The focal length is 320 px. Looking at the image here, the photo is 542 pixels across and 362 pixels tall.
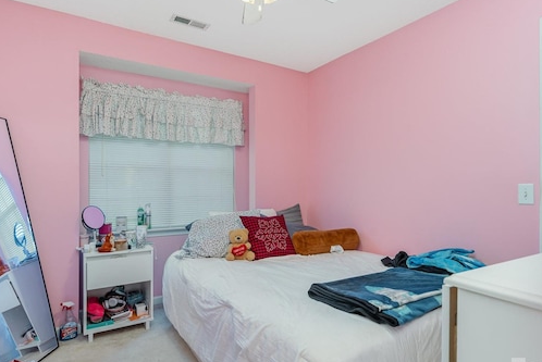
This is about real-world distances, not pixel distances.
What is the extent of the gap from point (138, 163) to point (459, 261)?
288cm

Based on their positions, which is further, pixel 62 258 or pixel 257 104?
pixel 257 104

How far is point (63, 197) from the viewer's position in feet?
8.41

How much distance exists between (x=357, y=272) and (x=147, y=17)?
8.48 ft

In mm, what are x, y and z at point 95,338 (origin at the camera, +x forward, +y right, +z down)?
(2490, -1389, 1253)

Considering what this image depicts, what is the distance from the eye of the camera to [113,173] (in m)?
3.05

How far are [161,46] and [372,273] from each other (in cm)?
266

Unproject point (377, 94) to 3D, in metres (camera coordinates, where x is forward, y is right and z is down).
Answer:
(2.91, 0.98, -0.80)

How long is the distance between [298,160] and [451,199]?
5.84ft

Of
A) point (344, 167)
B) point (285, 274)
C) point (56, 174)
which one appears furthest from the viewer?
point (344, 167)

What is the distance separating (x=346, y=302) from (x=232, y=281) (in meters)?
0.79

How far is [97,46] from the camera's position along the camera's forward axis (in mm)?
2688

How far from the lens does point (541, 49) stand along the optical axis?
187 cm

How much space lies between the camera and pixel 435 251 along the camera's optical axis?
2230 mm

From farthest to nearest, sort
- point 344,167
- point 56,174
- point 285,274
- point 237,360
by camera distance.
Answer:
point 344,167, point 56,174, point 285,274, point 237,360

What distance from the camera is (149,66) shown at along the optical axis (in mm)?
2967

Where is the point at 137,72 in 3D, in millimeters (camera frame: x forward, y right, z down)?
(3102, -1282, -1045)

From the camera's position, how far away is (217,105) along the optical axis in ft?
11.4

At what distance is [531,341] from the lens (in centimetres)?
71

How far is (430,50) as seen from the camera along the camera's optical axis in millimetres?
2481

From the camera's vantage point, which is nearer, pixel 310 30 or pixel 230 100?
pixel 310 30

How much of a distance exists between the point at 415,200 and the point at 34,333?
3020 mm

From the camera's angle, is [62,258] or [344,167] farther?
[344,167]
